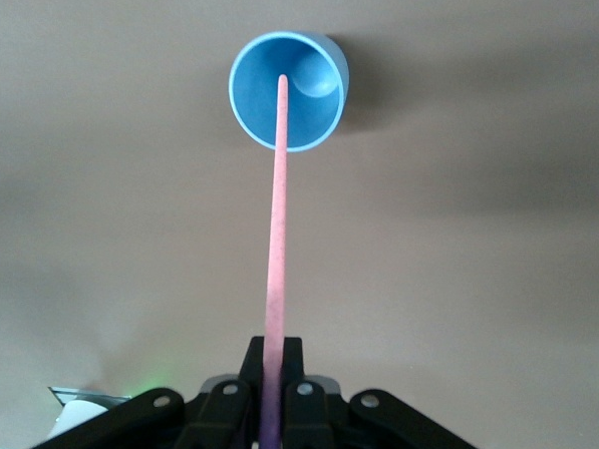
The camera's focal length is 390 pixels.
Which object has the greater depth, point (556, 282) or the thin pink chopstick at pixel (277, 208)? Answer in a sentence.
Point (556, 282), it's more distant.
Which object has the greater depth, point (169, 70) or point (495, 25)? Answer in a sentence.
Point (169, 70), it's more distant.
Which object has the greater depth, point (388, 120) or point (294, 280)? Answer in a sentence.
Point (294, 280), it's more distant.
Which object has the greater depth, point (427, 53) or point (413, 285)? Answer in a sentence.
Point (413, 285), it's more distant.
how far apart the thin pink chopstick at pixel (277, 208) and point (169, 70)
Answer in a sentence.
That's roughly 10.8 inches.
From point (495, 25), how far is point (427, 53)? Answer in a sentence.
My estimate is 2.1 inches.
